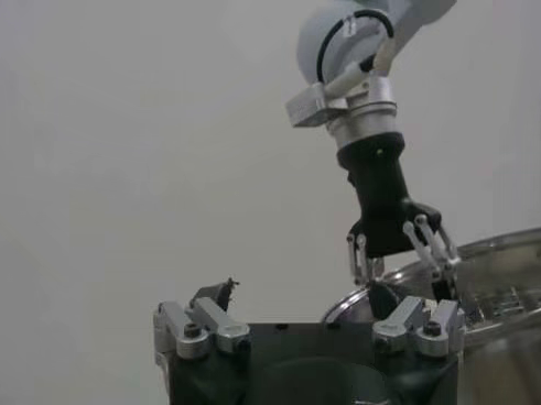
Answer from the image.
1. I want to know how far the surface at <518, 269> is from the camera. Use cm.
Close to 41.3 cm.
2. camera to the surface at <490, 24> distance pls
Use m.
0.888 m or so.
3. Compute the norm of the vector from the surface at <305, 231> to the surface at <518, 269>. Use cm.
I'd say 36.0 cm.
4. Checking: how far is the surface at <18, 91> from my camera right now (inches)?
24.8 in from the camera.
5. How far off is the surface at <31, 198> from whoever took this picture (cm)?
Roughly 61.4 cm.
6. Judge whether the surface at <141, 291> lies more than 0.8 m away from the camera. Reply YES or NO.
NO
